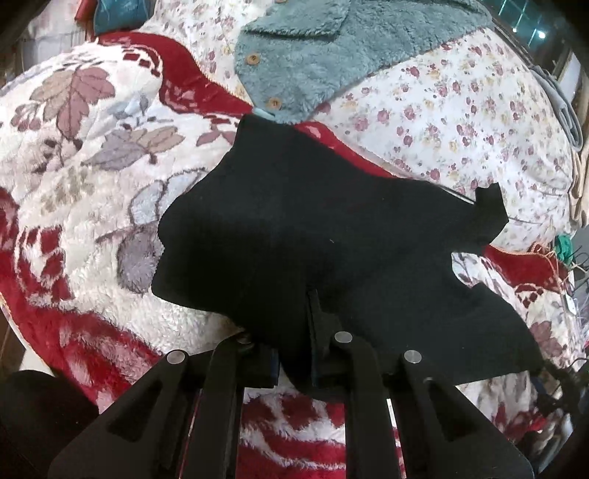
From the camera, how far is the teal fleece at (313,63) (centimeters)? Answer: Depth: 32.2 cm.
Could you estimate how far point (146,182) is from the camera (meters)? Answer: It's 0.173 m away.
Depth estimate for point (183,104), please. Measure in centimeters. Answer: Around 31.7 cm.
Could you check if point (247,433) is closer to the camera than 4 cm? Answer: No
